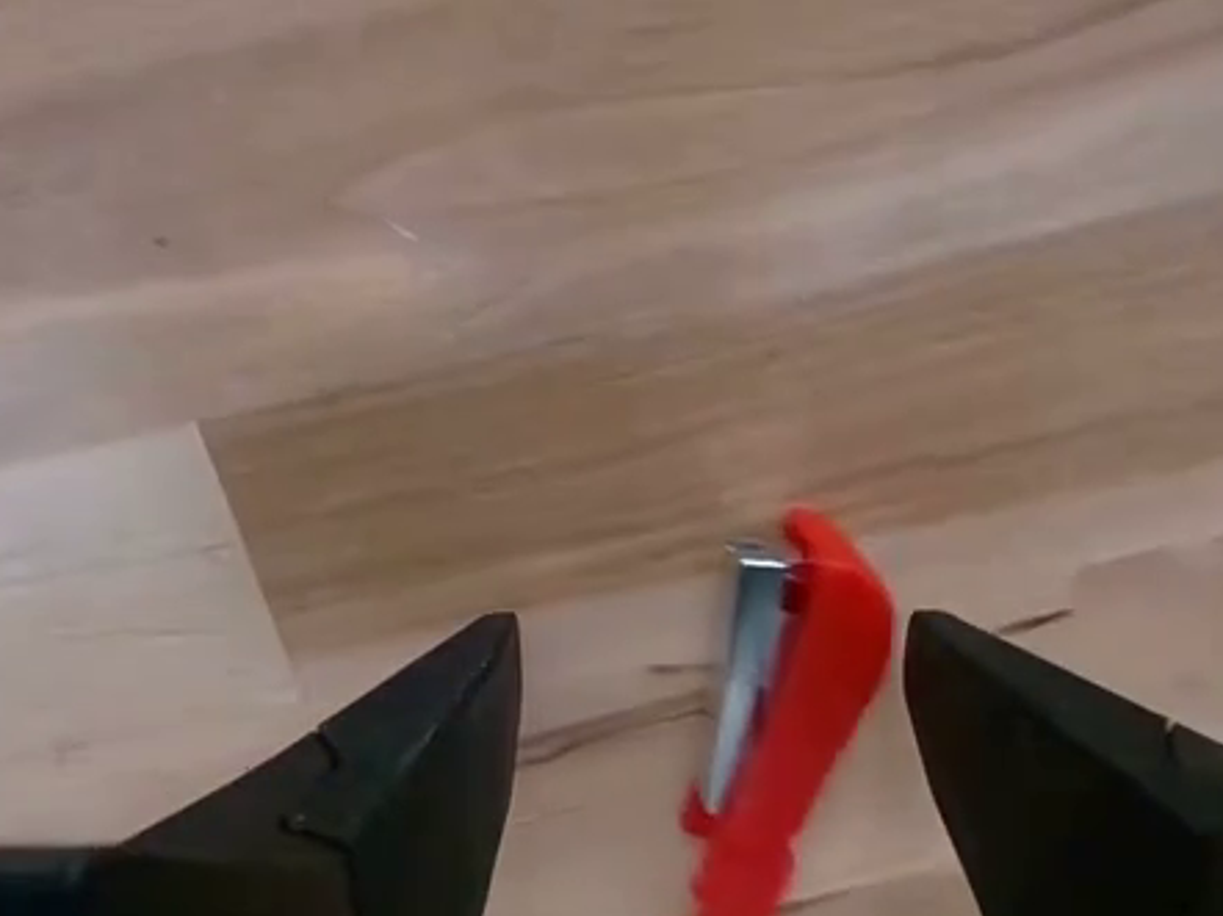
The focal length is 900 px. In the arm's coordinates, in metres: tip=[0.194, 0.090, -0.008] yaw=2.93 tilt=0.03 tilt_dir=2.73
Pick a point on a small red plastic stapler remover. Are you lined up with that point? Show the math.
Small red plastic stapler remover: at (812, 629)
Going straight down, the gripper lands at: (726, 633)
Gap right in the image ≈ 0.011 m
Gap up in the image ≈ 0.000 m
Image right, in the arm's axes = (cos(yaw), sin(yaw)) = (cos(2.93), sin(2.93)) = (-0.978, 0.210)
Image up, in the arm's axes = (-sin(yaw), cos(yaw)) = (-0.210, -0.978)
Move = gap right * image right + gap up * image up = 0.011 * (-0.978, 0.210) + 0.000 * (-0.210, -0.978) = (-0.011, 0.002) m
Target = tip + move = (0.194, 0.090) + (-0.011, 0.002) = (0.183, 0.092) m
Distance to move = sqrt((-0.011)^2 + 0.002^2) = 0.011 m
Lined up (within 0.02 m)? 0.011 < 0.02, so yes
